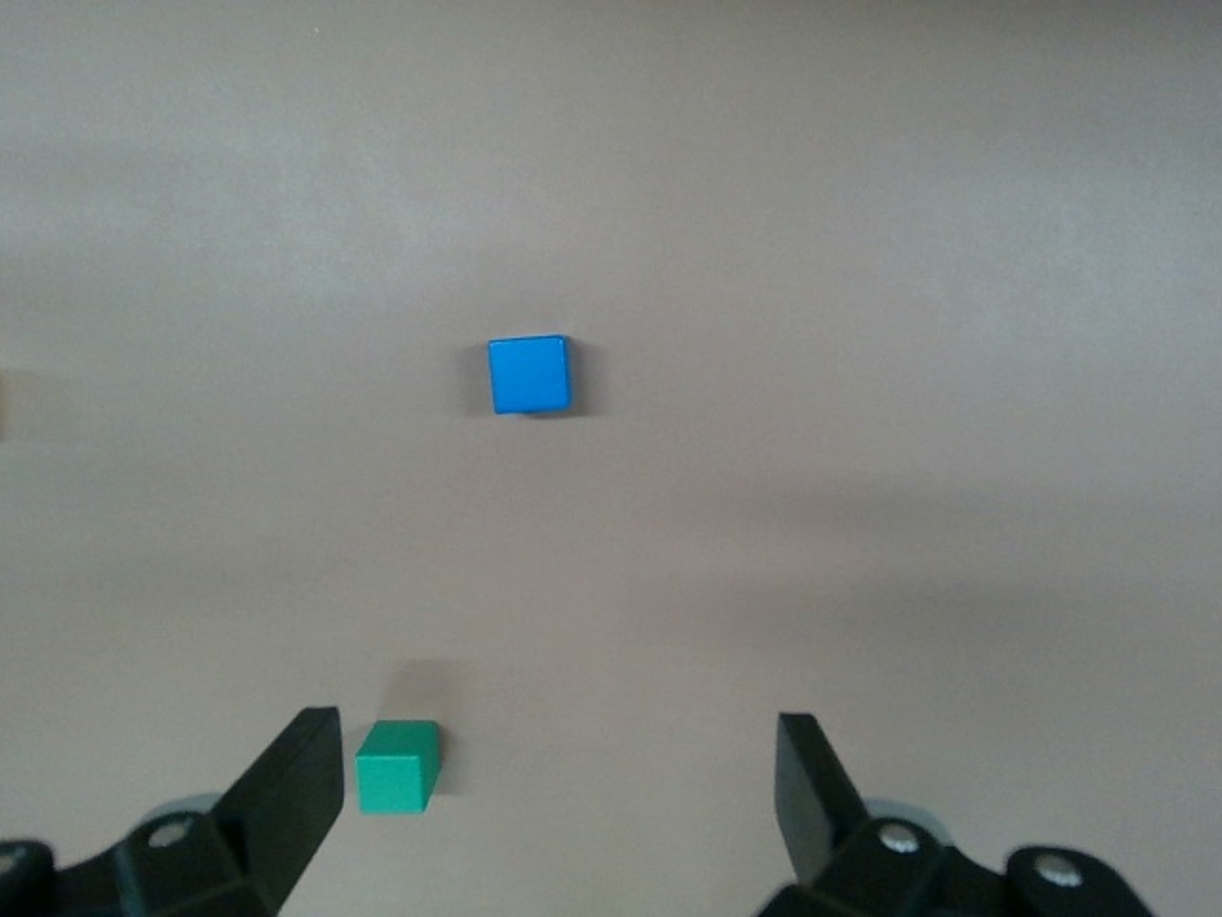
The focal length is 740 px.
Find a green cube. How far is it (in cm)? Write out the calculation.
Position in the image: (401, 753)
Endpoints: (398, 721), (398, 812)
Span in the image = 812 − 721 = 91 px
Real span ≈ 6.6 cm
Distance from the camera = focal length × real span ÷ span in the image = 740 × 6.6 ÷ 91 = 53.7 cm
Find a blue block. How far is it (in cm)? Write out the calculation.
Position in the image: (527, 367)
Endpoints: (492, 378), (568, 371)
Span in the image = √((568 − 492)² + (378 − 371)²) = 76 px
Real span ≈ 5.1 cm
Distance from the camera = focal length × real span ÷ span in the image = 740 × 5.1 ÷ 76 = 49.7 cm
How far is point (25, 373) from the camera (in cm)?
53.7
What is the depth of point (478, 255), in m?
0.523
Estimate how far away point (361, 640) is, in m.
0.578
